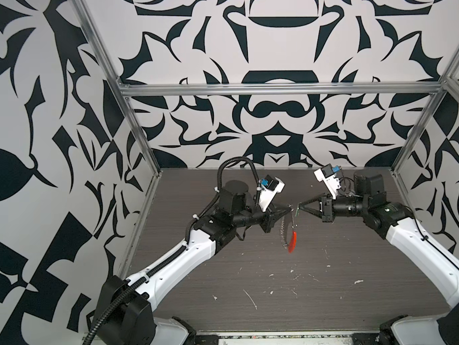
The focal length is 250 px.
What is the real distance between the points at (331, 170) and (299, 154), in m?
0.569
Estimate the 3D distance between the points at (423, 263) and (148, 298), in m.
0.513
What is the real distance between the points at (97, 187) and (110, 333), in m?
0.584
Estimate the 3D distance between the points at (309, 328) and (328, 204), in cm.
42.0
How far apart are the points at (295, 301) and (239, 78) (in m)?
0.828
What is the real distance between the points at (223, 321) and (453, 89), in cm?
110.9
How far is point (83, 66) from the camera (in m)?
0.800
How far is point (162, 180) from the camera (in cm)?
123.8
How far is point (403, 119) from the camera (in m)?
1.083
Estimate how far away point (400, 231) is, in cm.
53.3
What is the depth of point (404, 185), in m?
1.240
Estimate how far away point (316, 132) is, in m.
1.137
